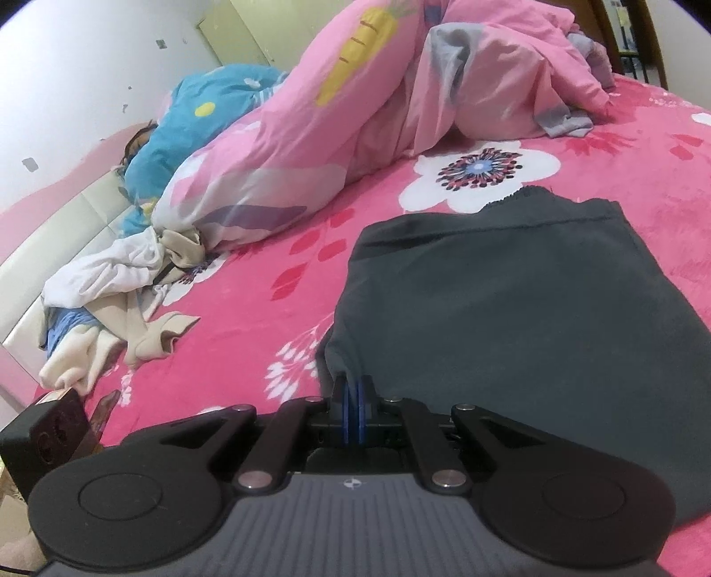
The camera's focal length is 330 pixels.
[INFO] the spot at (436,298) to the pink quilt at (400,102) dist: 461 millimetres
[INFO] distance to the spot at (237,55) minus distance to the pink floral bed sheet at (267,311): 1285 millimetres
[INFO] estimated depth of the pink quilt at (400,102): 485 millimetres
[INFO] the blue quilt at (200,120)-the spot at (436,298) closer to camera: The spot at (436,298)
